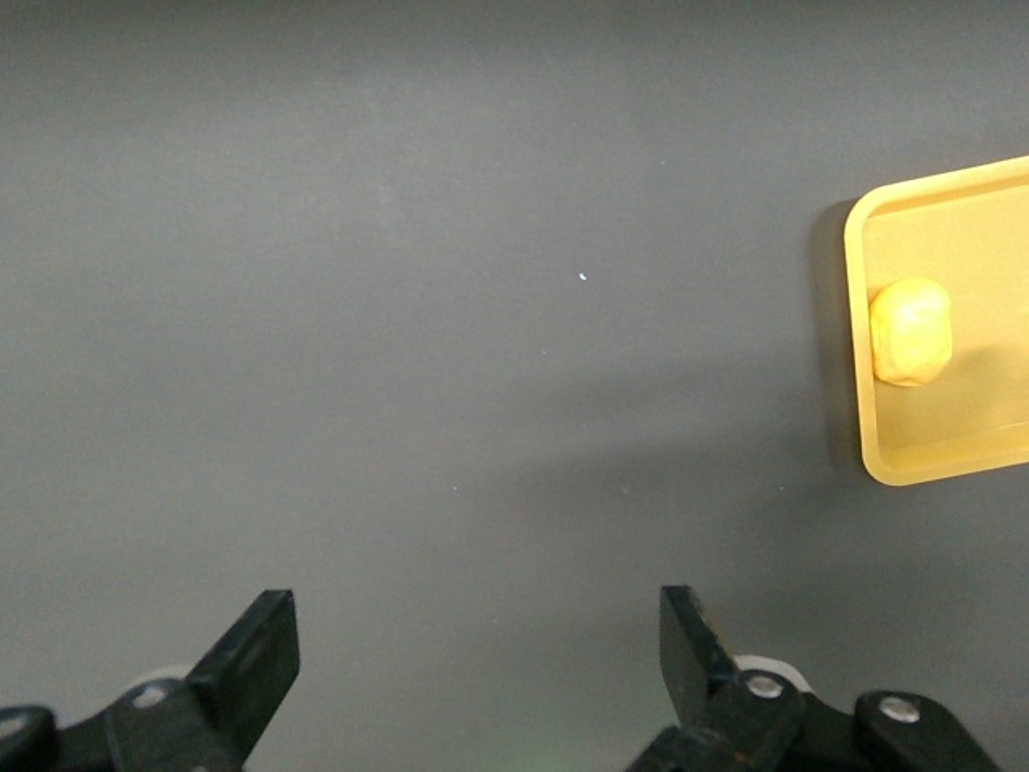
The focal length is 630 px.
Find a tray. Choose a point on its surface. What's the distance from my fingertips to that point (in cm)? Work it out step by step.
Where the fingertips would meet: pixel (480, 628), depth ≈ 16.4 cm
Tray: pixel (952, 229), depth ≈ 52.7 cm
Ahead = object depth - fingertip depth = 52.7 - 16.4 = 36.3 cm
Right of the fingertips ≈ 38.0 cm
Down from the fingertips ≈ -20.2 cm
Distance = √(ahead² + right² + down²) = √(36.3² + 38.0² + (-20.2)²) = 56.3 cm
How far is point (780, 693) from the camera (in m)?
0.10
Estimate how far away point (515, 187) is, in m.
0.52
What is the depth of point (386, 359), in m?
0.55
